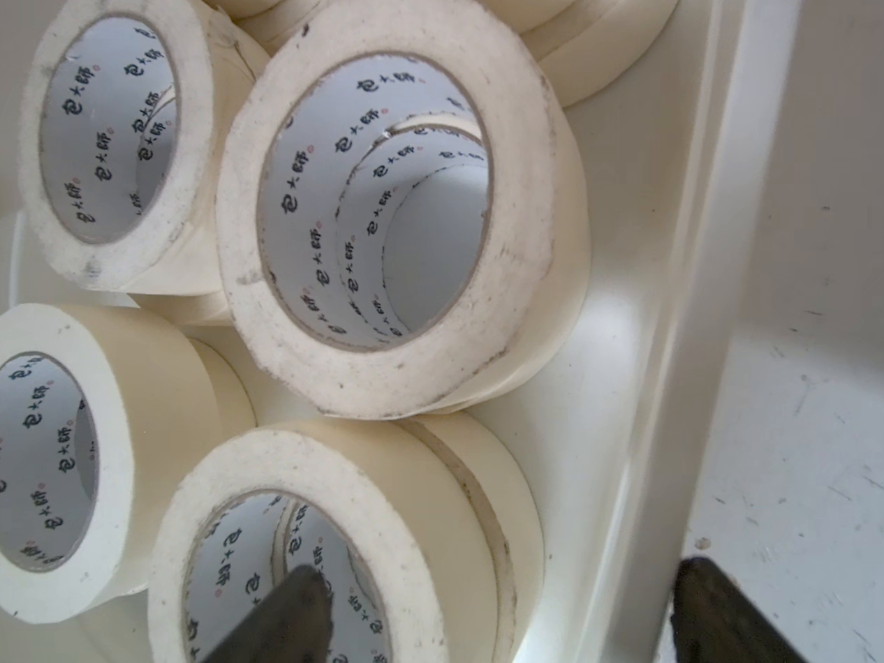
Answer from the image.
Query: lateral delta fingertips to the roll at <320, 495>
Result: Approximately 4.7 cm left.
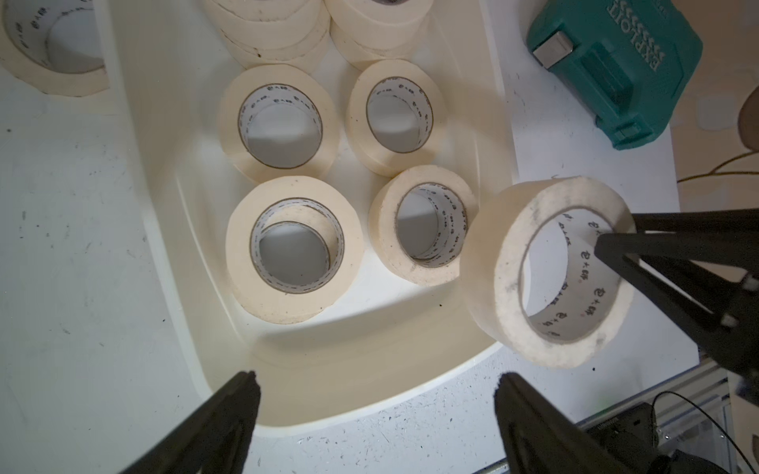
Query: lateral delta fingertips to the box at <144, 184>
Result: Approximately 16.7 cm left.
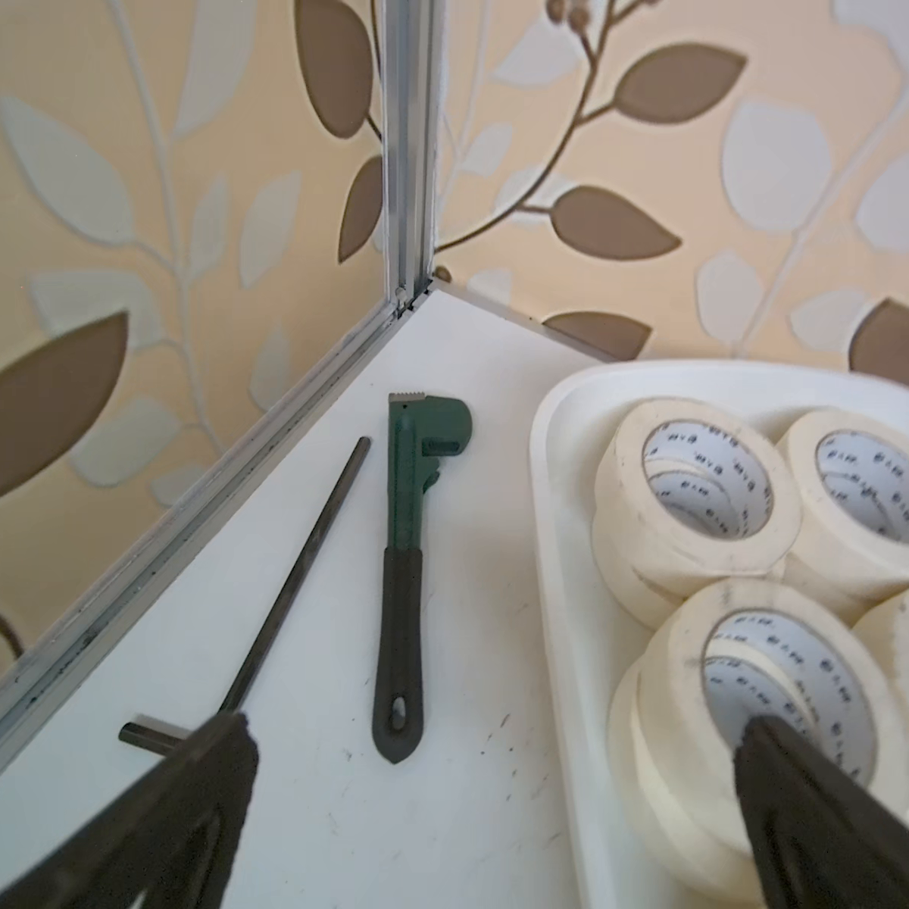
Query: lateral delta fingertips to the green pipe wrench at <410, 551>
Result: Approximately 5.2 cm left.
